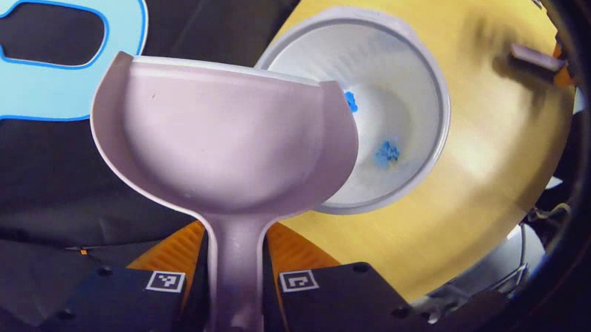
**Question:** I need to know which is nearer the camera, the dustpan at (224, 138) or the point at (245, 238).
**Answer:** The point at (245, 238)

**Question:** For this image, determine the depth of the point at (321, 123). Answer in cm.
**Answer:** 16.8 centimeters

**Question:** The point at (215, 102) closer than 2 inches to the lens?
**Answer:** No

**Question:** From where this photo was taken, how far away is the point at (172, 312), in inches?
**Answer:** 2.0 inches

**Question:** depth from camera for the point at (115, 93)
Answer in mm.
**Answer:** 109 millimeters

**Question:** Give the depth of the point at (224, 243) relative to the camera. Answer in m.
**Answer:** 0.102 meters

